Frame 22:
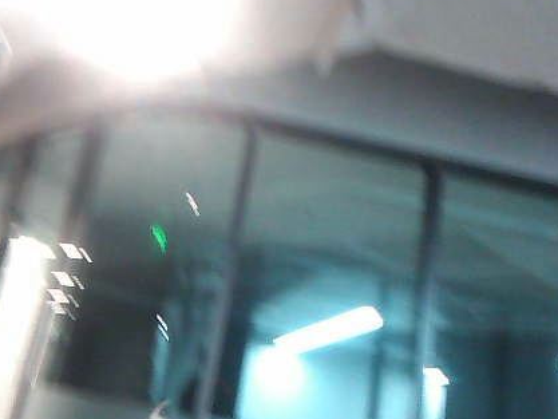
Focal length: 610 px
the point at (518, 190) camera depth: 3.11 meters.
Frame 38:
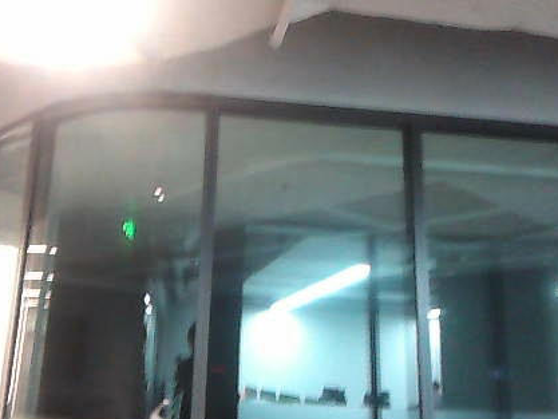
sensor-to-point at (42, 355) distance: 2.52 meters.
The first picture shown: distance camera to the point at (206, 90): 2.71 meters.
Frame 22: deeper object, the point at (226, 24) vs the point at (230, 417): The point at (230, 417).
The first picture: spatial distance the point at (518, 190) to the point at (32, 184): 2.54 meters.
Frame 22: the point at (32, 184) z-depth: 3.28 meters.
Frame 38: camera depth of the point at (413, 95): 2.67 meters.
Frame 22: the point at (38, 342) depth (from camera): 2.77 meters.
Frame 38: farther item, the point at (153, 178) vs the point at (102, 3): The point at (153, 178).
